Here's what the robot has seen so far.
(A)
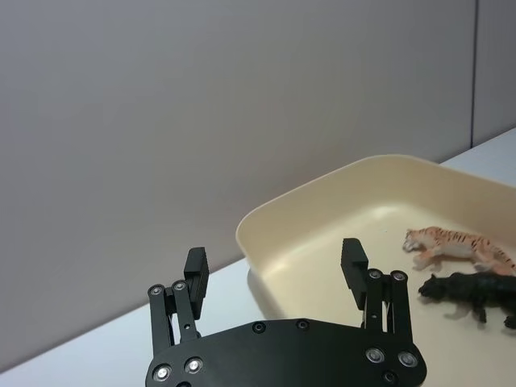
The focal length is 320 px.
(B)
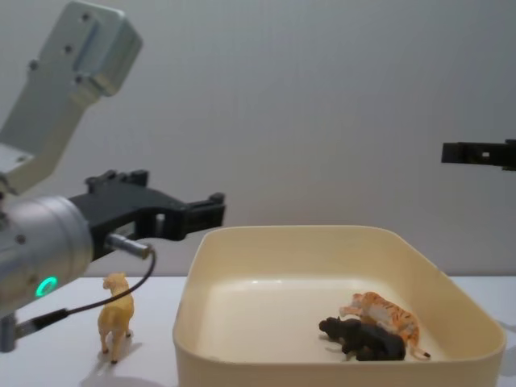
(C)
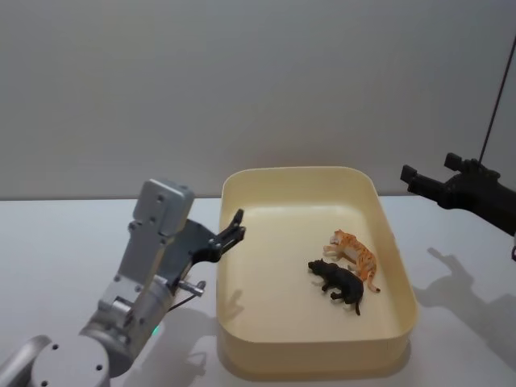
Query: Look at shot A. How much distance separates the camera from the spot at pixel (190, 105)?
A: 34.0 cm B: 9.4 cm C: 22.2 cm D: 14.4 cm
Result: A
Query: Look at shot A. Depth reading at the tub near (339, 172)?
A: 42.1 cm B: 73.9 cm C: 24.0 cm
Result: A
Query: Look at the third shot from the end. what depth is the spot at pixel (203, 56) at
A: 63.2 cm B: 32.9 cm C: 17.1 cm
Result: B
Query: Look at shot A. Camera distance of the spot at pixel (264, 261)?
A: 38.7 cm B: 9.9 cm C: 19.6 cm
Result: A
